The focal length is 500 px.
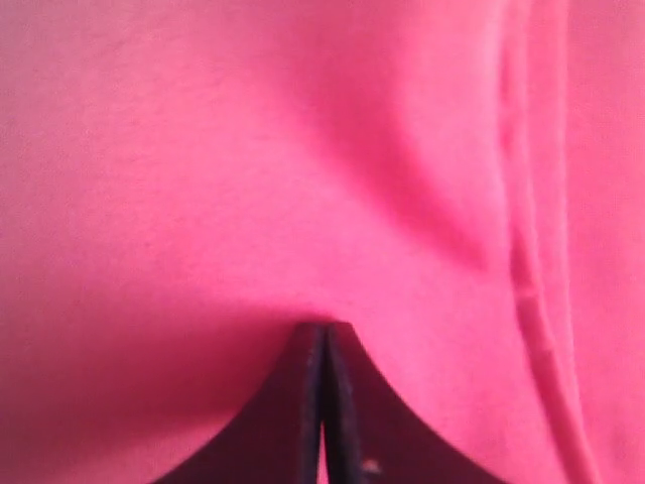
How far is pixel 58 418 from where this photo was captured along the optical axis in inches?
3.80

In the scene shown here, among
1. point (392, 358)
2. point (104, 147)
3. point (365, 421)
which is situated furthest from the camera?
point (392, 358)

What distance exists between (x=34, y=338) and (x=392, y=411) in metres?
0.068

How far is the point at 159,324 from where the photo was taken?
0.335 ft

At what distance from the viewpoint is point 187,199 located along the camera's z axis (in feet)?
0.338

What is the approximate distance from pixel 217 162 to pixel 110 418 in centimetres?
5.5

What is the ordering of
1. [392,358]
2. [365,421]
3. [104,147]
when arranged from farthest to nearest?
[392,358], [104,147], [365,421]

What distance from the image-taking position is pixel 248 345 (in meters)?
0.108

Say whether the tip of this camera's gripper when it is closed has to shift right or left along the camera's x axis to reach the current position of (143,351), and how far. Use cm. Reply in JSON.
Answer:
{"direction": "left", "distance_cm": 3.7}

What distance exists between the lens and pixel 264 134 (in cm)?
10.8

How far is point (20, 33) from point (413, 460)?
0.318 feet

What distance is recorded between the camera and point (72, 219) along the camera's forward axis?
96 mm

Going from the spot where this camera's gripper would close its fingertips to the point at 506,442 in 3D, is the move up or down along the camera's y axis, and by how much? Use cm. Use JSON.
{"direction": "down", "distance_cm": 2.3}

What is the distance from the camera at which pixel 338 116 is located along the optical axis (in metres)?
0.113

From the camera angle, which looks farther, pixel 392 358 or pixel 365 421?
pixel 392 358

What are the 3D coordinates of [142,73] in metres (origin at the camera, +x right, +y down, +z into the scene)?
(-0.035, -0.030, 0.099)

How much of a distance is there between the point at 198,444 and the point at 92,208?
0.053 metres

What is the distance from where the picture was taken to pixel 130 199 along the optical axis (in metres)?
0.099

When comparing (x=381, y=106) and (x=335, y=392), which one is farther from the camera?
(x=381, y=106)

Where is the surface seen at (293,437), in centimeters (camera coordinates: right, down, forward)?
(-0.4, 3.1, 7.2)

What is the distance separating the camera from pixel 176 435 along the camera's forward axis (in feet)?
0.339

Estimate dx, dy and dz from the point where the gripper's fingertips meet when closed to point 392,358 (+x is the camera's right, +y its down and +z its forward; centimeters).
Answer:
(1.6, -0.1, 0.0)

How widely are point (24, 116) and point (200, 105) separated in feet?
0.104

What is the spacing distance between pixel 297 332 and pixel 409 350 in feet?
0.098

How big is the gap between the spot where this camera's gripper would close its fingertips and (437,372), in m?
0.028

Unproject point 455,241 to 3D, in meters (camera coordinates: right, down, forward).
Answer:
(0.034, 0.005, 0.125)

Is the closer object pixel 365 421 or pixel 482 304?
pixel 365 421
